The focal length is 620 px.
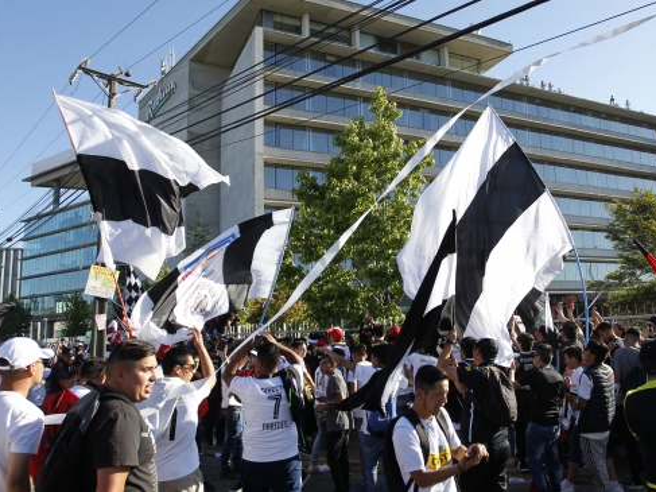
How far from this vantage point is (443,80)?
47316 millimetres

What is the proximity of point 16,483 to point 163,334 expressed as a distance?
2545 mm

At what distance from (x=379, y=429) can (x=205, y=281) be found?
8.28 ft

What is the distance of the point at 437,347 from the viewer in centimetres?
679

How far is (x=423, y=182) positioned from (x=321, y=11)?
24.4 meters

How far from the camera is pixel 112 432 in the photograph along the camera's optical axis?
9.34ft

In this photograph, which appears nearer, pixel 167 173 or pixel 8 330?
pixel 167 173

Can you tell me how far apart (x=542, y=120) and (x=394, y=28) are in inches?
624

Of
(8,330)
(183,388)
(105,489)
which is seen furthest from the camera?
(8,330)

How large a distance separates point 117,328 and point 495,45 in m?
43.3

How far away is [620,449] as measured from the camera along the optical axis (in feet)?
32.7

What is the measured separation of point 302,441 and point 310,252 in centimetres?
1684

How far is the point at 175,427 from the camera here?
4.80m

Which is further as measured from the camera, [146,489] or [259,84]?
[259,84]

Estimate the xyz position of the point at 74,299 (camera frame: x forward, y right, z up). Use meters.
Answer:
(63.50, -25.37, -5.41)

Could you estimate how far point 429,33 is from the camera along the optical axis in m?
46.1

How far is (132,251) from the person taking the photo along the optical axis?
6.66 metres

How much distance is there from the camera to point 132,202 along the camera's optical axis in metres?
6.81

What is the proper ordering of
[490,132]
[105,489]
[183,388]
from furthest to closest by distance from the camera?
[490,132], [183,388], [105,489]

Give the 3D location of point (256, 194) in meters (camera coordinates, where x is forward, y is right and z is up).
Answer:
(39.70, -4.54, 3.27)

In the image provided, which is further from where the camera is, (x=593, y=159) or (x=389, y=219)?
(x=593, y=159)

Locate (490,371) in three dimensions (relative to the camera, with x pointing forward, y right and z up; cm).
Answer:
(566, 152, -117)

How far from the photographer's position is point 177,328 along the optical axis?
6110mm
